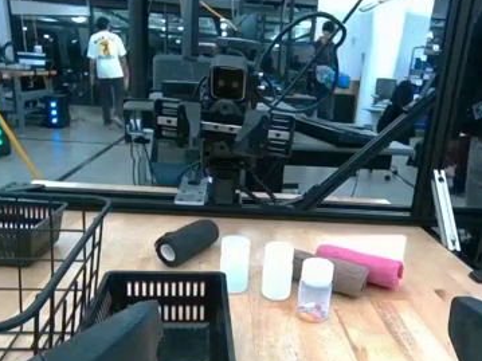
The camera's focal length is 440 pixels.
If the gripper's shell got scuffed by the pink roll at (387, 270), which side, right or left in the camera's view, would the scuff least likely be on?
a. left b. right
=> a
Would swinging the camera left bring the brown roll at (351, 273) closer to the middle of the image?
a. no b. yes
=> a
In a left-right flipped copy of this image, is the gripper to the right or left of the brown roll at (351, 273)?
a. right b. left
=> a
